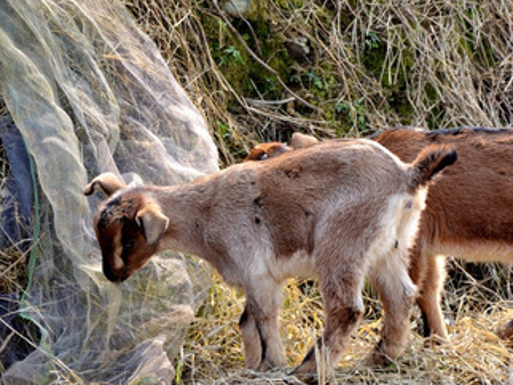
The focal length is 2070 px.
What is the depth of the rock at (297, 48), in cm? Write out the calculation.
Endpoints: (285, 46), (310, 46)
Real size ≈ 18.4 cm
Size in the image = 310 − 285 = 25 px
Distance from the camera = focal length × real size / size in the image = 2070 × 18.4 / 25 = 1523.5 cm
